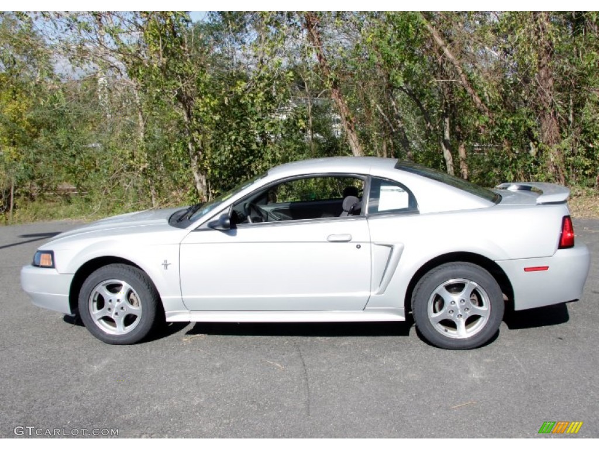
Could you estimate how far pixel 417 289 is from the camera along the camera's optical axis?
448 centimetres

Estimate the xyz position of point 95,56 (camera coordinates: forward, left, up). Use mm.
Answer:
(10484, 3791, 3128)

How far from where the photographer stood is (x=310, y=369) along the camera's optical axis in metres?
4.26

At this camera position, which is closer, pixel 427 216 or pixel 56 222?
pixel 427 216

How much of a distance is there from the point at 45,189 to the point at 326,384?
13282mm

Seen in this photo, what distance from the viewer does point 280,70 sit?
1023 cm

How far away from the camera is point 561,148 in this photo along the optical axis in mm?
11258

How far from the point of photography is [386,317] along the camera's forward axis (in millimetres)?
4535

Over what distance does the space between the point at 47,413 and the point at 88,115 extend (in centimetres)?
1040

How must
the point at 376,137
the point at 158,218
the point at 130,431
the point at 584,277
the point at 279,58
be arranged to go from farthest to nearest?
1. the point at 376,137
2. the point at 279,58
3. the point at 158,218
4. the point at 584,277
5. the point at 130,431

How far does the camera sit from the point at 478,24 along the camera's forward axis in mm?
11508

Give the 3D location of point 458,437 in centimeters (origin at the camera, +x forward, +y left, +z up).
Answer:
(327, -93, -123)

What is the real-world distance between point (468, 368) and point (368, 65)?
8.45 metres

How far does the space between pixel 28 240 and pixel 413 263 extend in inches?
361

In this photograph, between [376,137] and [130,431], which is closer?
[130,431]

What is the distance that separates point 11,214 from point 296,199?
10.9 m

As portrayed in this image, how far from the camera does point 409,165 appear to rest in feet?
16.8

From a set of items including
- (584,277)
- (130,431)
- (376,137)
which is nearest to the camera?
(130,431)

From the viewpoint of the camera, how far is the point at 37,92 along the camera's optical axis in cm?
1132

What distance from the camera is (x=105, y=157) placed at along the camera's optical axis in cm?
1305

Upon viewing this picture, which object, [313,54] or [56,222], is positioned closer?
[313,54]

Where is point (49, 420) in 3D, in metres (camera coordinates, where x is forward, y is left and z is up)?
(3.68, 1.63, -1.28)

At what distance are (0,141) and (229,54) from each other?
24.4ft
